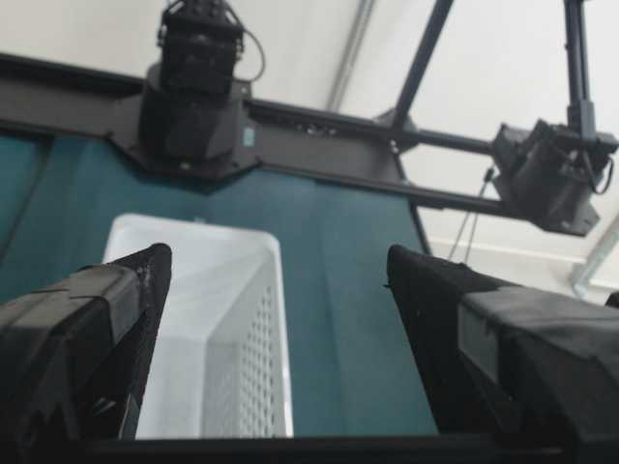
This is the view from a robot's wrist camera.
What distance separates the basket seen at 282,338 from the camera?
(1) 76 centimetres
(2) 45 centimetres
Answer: (2)
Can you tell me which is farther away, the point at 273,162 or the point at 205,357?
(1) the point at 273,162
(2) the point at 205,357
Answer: (1)
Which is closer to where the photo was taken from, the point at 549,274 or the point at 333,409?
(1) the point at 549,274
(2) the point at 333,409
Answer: (2)
